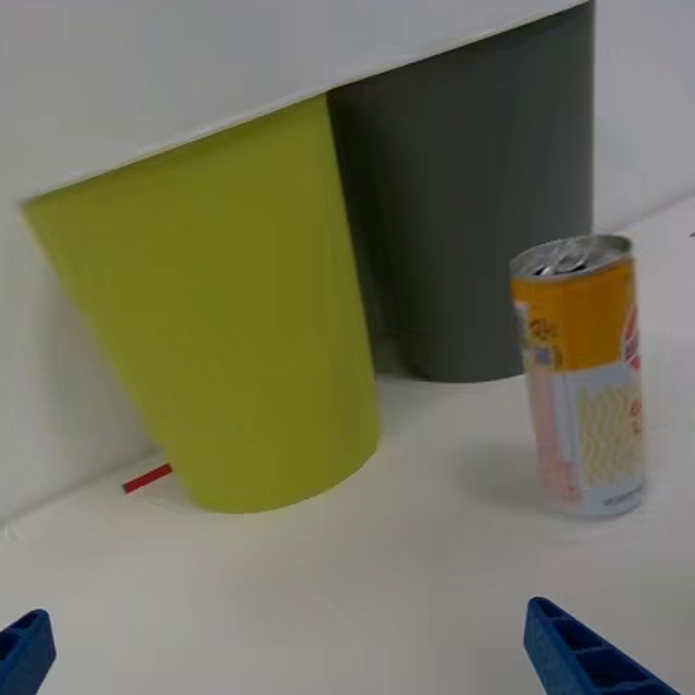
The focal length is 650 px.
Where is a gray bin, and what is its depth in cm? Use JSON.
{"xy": [471, 204], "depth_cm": 42.7}
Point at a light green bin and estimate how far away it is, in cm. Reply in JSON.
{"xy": [229, 329], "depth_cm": 37.1}
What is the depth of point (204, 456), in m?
0.426
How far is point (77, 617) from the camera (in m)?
0.397
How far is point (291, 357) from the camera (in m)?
0.391
